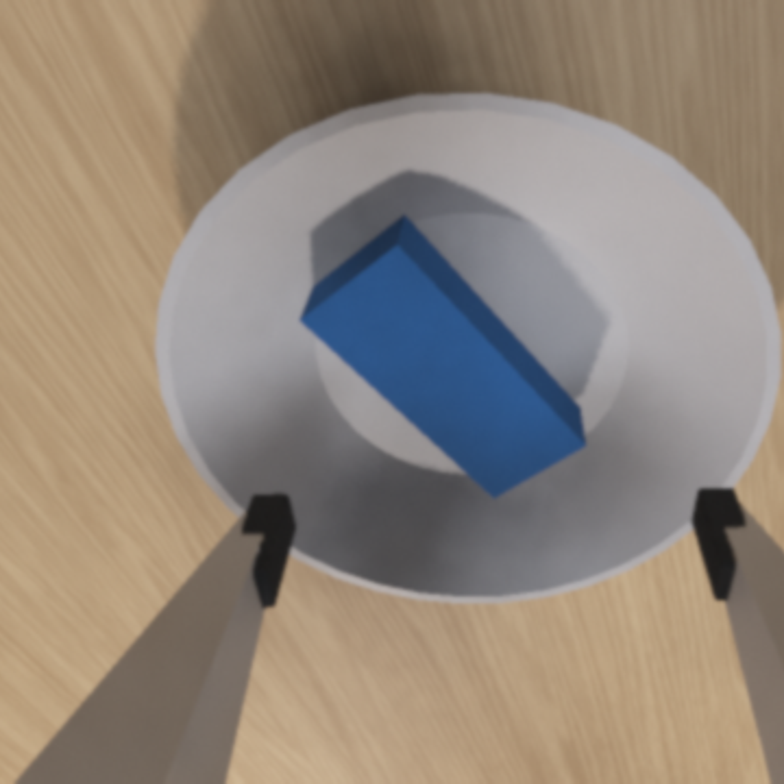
- How far sideways must you move the gripper to be aligned with the block near (445, 360)?
- left by 1.1 centimetres
- Where's the plate near (556, 275) relative to the claw, left or right?
A: left B: right
- B
- left or right of the jaws: the point at (386, 772)
A: right B: left
- B
- How far ahead of your fingertips is the plate near (556, 275), counting only the way the gripper faces?
A: 6.9 centimetres B: 3.2 centimetres
- A
- side-to-side offset of the point at (188, 42) from fingertips
A: right by 6.1 centimetres B: left by 6.1 centimetres
- B
- if the hand moves 3.4 centimetres straight ahead, does it still fall short of the block near (445, 360)
A: No B: Yes
- B
